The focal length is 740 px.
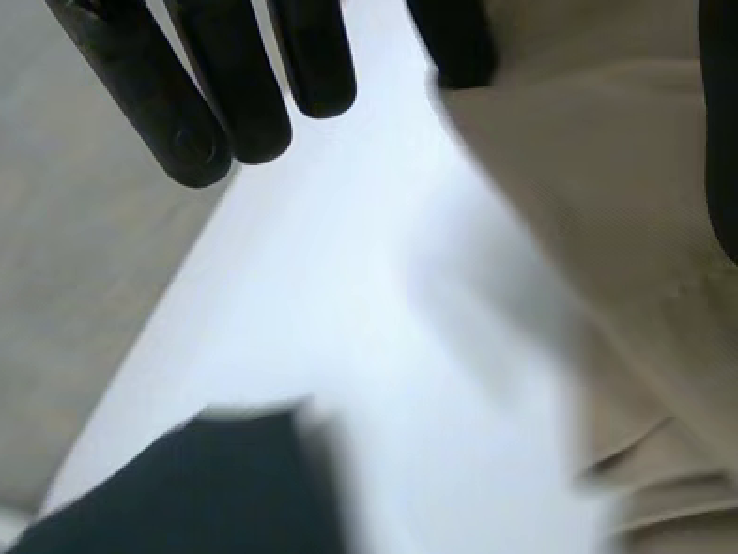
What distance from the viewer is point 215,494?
255mm

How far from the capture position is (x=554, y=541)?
0.19m

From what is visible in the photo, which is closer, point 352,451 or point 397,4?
point 352,451

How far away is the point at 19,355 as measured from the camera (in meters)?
0.62

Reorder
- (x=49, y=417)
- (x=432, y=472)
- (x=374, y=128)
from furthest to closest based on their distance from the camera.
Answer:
1. (x=49, y=417)
2. (x=374, y=128)
3. (x=432, y=472)

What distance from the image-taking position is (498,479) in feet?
0.68

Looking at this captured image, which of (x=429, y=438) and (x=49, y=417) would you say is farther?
(x=49, y=417)

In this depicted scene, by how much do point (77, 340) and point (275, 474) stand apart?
42.8 cm

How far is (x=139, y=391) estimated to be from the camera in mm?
572

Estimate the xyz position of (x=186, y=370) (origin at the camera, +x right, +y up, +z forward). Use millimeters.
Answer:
(-123, -63, 512)

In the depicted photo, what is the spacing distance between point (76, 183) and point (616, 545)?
1.697ft

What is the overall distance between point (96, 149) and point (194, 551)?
0.41 meters

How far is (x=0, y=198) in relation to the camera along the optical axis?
0.57 meters

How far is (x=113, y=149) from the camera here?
58.1 cm

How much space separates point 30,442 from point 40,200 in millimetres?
214

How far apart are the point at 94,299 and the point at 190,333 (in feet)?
0.43

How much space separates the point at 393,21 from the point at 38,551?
1.246ft

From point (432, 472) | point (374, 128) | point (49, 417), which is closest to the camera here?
point (432, 472)

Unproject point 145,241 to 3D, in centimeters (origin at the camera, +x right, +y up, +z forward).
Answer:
(-18.2, 3.0, 61.4)

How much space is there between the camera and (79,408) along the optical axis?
0.65 m

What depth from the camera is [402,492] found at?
23.4 centimetres

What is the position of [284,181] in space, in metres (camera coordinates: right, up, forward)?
(-0.059, 0.068, 0.525)

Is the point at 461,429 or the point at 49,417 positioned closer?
the point at 461,429
